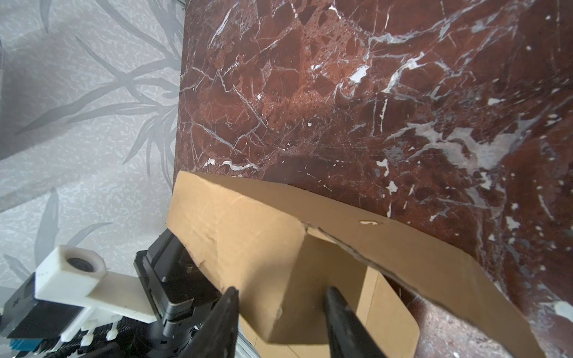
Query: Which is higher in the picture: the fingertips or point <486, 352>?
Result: the fingertips
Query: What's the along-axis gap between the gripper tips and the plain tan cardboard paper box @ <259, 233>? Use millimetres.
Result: 20
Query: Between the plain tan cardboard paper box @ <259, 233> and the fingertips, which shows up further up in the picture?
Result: the plain tan cardboard paper box @ <259, 233>
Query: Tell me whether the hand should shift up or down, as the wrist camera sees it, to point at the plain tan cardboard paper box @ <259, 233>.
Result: up
